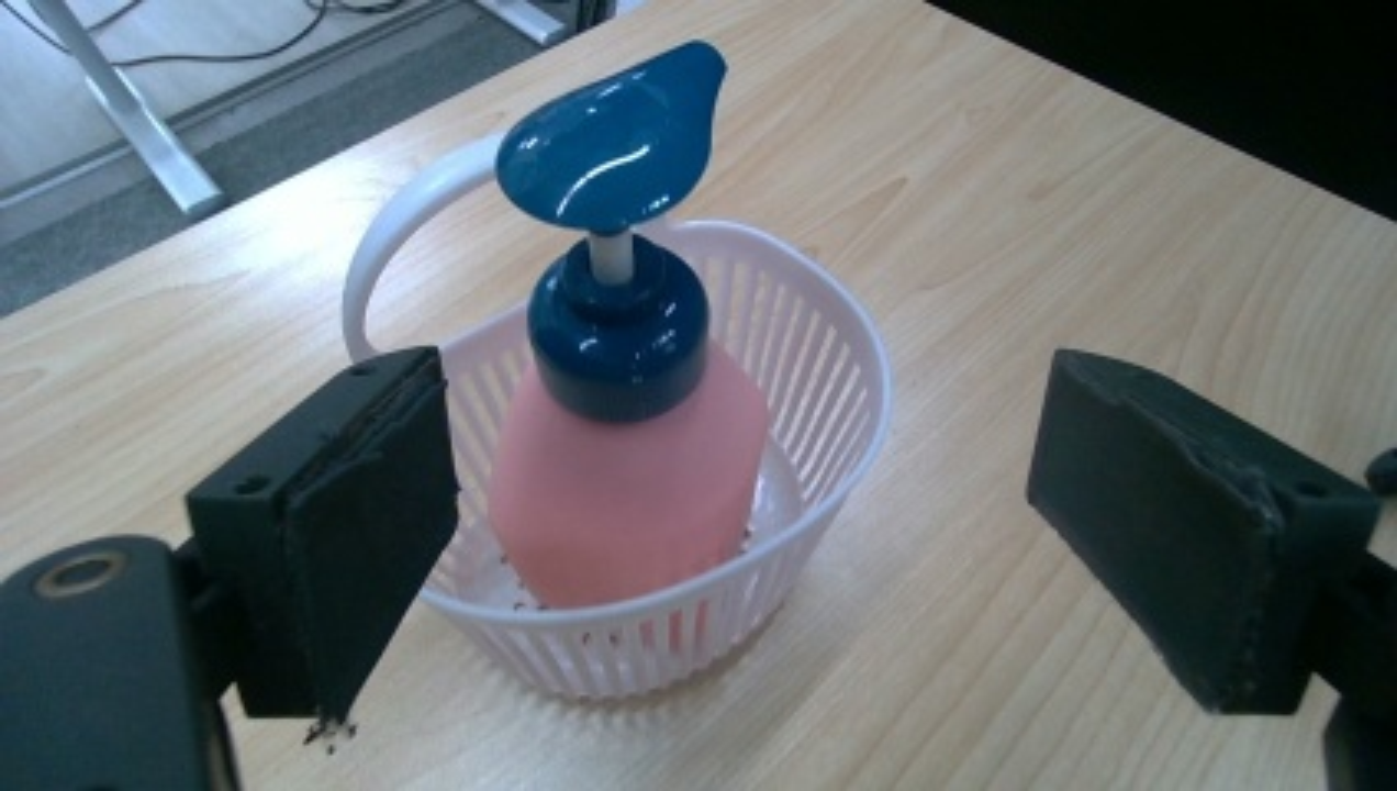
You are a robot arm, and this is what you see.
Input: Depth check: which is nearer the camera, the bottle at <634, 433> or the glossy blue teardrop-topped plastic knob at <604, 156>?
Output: The glossy blue teardrop-topped plastic knob.
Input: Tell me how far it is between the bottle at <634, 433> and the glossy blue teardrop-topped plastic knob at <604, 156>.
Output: 0.060 metres.
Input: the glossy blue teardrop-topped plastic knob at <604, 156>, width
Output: 0.037 metres.
